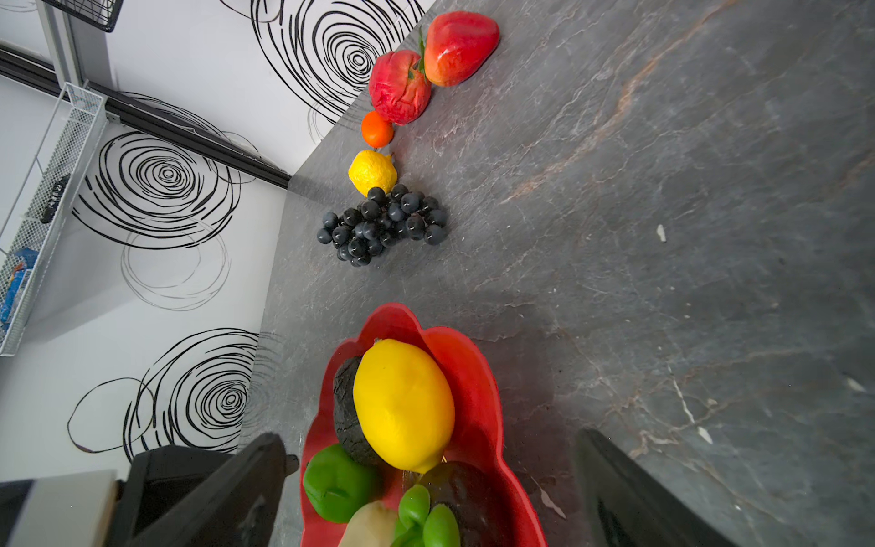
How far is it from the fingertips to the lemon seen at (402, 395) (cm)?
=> 11.2 centimeters
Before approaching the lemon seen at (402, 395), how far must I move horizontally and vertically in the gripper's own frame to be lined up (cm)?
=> 1.8 centimeters left, 7.1 centimeters down
